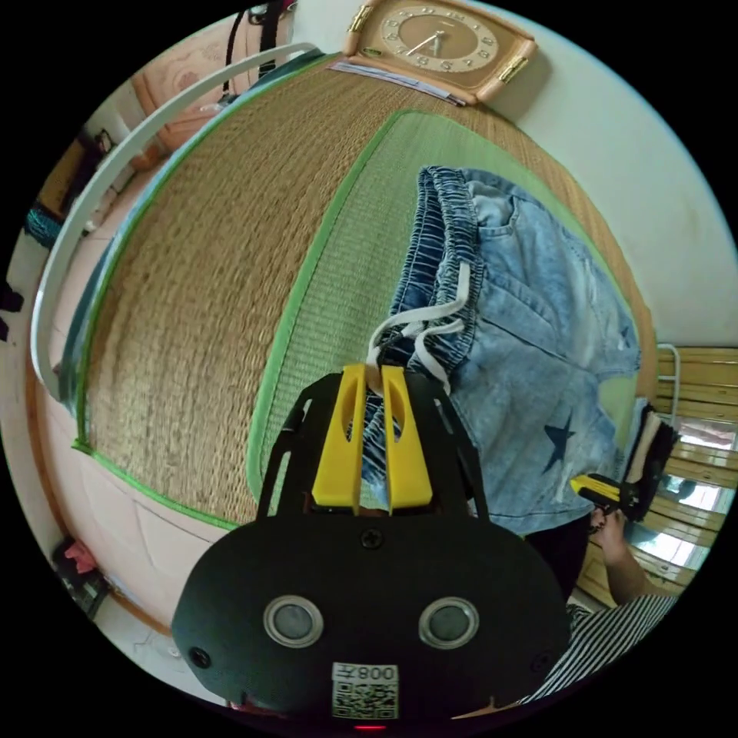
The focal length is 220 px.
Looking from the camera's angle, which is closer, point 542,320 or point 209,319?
point 209,319

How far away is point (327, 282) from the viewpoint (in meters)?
0.21

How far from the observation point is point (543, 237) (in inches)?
9.64

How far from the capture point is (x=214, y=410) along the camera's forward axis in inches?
7.32

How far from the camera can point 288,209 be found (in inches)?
7.56

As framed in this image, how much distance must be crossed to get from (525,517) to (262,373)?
0.47 m

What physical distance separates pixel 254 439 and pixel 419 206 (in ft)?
1.08

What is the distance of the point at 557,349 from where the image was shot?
0.27 metres

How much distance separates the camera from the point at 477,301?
0.745ft

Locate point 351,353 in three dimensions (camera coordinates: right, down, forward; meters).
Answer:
(-0.022, -0.024, 0.215)

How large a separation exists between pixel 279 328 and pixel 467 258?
217mm

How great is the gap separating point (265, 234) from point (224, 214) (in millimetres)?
69

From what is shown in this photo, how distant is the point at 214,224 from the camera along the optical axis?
0.561ft

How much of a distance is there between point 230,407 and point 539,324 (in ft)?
1.32

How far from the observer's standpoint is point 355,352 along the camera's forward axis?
21.6 centimetres

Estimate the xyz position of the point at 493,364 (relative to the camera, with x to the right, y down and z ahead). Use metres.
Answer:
(0.140, -0.015, 0.229)

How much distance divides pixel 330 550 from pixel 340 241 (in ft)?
0.83

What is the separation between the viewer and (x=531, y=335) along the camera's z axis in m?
0.25

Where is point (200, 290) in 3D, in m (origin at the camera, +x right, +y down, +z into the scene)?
(-0.185, -0.093, 0.175)
